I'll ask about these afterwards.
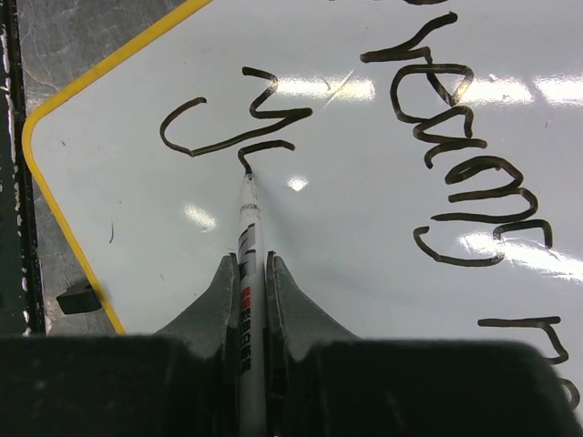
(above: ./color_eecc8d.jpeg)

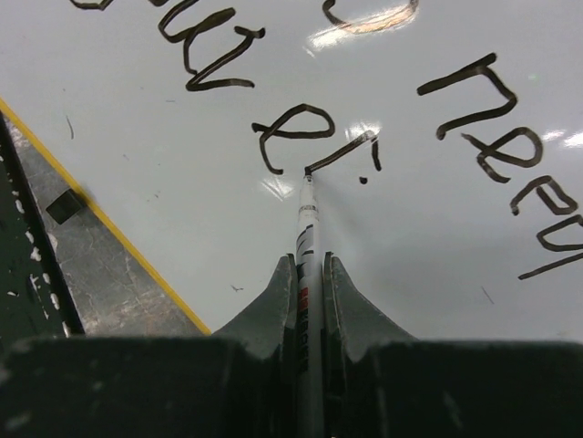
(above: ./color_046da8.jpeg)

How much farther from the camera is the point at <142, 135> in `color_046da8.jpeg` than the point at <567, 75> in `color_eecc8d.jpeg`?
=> 7.0 cm
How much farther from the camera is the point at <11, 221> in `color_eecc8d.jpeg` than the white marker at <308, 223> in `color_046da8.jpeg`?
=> 8.2 cm
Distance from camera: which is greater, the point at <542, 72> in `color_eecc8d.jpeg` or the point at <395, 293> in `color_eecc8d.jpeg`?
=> the point at <395, 293> in `color_eecc8d.jpeg`
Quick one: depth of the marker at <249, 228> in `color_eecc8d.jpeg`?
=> 15.5 cm
